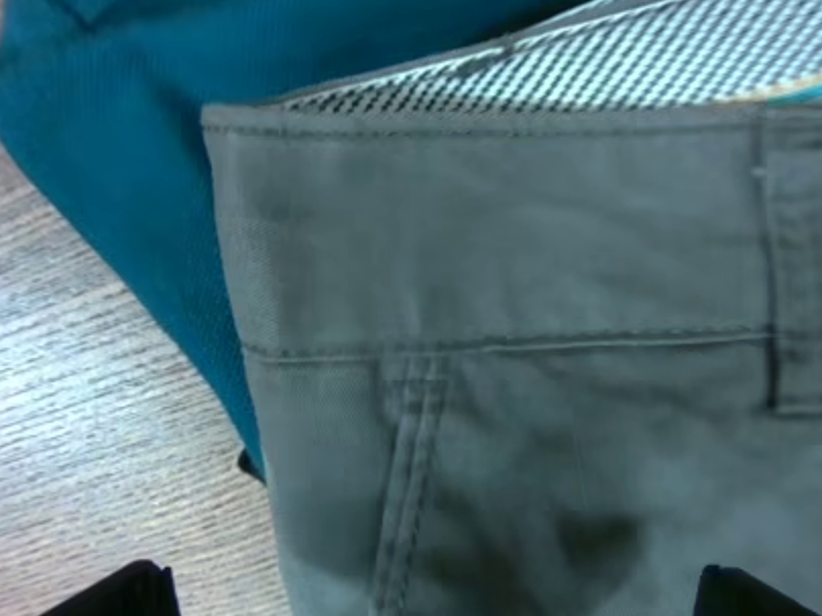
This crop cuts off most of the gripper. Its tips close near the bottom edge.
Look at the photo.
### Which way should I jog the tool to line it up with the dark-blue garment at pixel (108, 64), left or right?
Left.

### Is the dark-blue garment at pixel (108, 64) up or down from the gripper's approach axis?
Up.

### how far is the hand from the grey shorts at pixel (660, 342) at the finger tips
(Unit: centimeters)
About 5.4 centimeters.

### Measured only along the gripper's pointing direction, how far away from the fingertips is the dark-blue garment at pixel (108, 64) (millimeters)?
About 69 millimeters.

